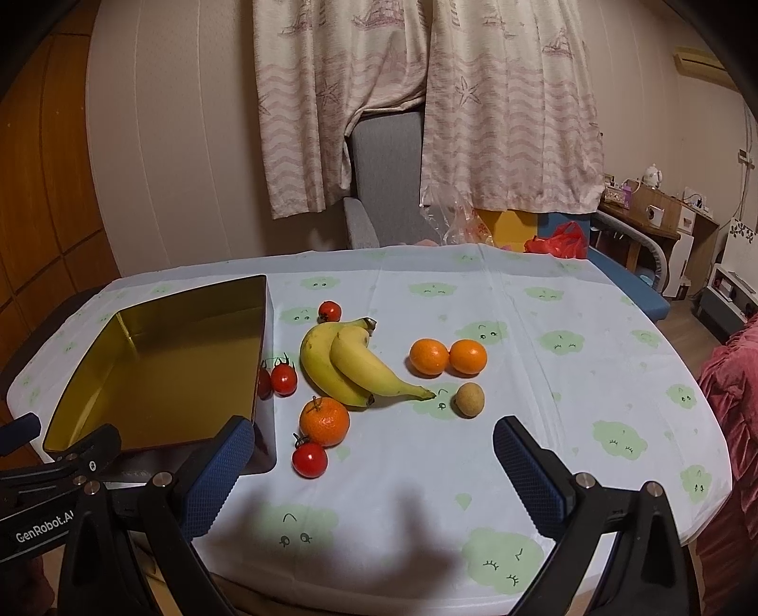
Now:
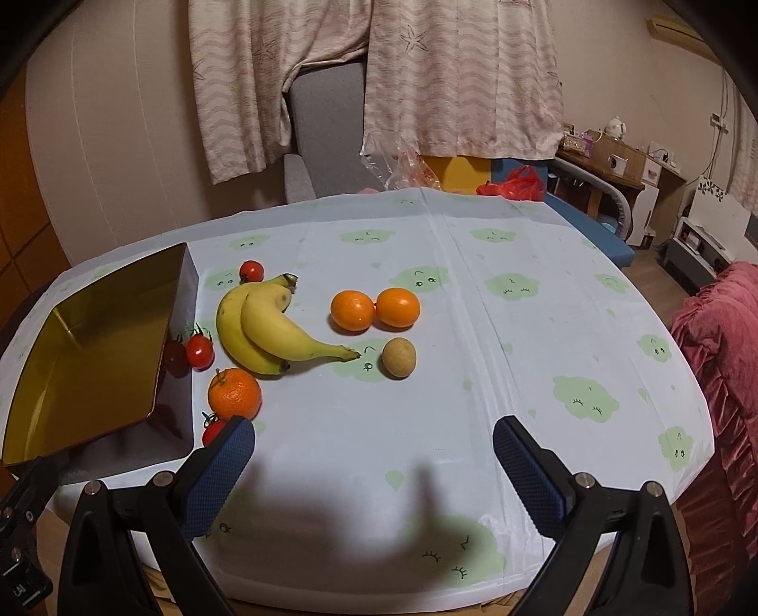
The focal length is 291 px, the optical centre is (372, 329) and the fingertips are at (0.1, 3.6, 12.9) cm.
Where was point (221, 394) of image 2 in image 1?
[316, 419]
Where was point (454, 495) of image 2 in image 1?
[512, 516]
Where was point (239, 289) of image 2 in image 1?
[322, 327]
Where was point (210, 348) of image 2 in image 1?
[295, 378]
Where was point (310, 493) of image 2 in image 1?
[386, 510]
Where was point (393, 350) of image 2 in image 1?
[466, 393]
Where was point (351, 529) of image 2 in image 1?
[421, 541]
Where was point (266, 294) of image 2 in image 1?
[355, 335]
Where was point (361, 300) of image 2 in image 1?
[439, 348]
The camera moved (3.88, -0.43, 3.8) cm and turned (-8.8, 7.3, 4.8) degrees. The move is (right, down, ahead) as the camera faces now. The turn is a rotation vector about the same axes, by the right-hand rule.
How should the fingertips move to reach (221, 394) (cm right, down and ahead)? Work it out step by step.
In image 1: (316, 419)
Lens distortion: too large to triangulate
Depth by eye ≈ 18.2 cm
Right of the camera ≈ -10.7 cm
Down from the camera ≈ 4.6 cm
Offset = (right, down, depth) − fingertips = (-10.7, 4.6, 18.2) − (0.1, 3.6, 12.9) = (-10.8, 1.0, 5.3) cm
If I closed now, would that point be between the fingertips? no
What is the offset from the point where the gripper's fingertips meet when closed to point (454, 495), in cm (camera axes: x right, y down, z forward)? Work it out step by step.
In image 1: (512, 516)
Lens distortion: too large to triangulate
Depth by eye ≈ 16.3 cm
Right of the camera ≈ 5.3 cm
Down from the camera ≈ 10.8 cm
Offset = (right, down, depth) − fingertips = (5.3, 10.8, 16.3) − (0.1, 3.6, 12.9) = (5.2, 7.2, 3.4) cm
If I closed now, would that point be between the fingertips? no
